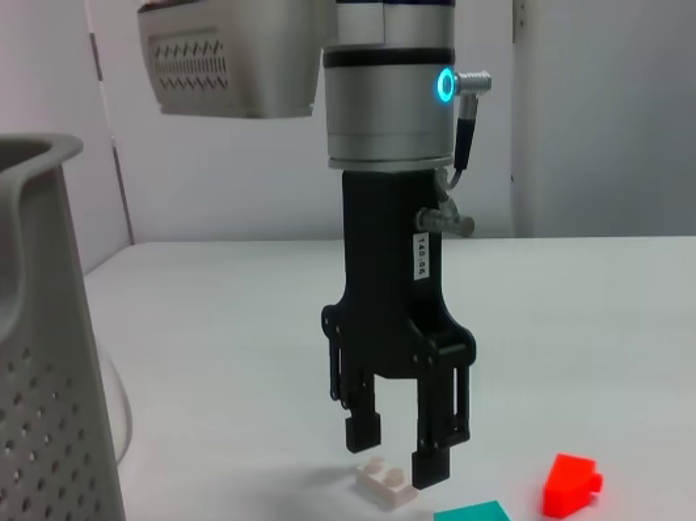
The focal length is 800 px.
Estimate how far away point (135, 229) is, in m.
0.828
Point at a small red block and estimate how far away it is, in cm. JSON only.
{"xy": [574, 481], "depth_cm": 37.8}
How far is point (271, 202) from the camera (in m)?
0.812
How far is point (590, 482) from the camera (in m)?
0.380
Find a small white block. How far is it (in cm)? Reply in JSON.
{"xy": [387, 481], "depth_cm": 39.7}
